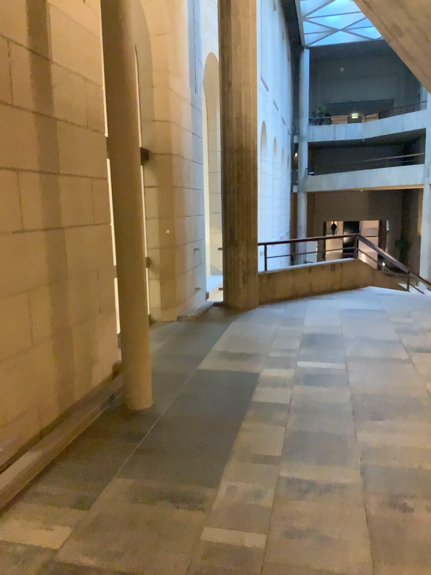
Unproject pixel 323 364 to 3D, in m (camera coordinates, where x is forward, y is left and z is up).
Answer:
(4.46, -1.01, -0.77)

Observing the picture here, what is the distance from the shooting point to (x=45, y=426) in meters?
3.31

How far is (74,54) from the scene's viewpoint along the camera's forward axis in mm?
3674

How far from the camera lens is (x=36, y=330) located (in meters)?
3.20

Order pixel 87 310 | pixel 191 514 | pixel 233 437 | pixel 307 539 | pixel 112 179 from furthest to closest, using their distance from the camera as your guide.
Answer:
pixel 87 310, pixel 112 179, pixel 233 437, pixel 191 514, pixel 307 539

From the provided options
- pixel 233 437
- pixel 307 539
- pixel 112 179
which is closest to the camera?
pixel 307 539

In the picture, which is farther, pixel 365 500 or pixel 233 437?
pixel 233 437

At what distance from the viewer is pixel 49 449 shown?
2.88m

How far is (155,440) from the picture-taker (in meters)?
3.10

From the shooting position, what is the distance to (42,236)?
3.24m

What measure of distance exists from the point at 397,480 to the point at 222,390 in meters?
1.61

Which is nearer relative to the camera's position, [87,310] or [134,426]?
[134,426]

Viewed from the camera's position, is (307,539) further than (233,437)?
No

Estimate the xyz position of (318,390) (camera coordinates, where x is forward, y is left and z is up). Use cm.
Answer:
(384, -83, -88)

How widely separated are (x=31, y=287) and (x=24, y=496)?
1268mm

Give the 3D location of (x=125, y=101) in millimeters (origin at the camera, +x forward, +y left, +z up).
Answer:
(3268, 606, 1227)

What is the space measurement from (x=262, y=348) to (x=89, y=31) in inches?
129

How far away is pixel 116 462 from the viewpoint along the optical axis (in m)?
2.83

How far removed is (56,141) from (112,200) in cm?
58

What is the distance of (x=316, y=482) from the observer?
8.48 ft

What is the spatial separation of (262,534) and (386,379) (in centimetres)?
224

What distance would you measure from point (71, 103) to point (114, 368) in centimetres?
225

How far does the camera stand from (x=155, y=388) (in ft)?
13.0
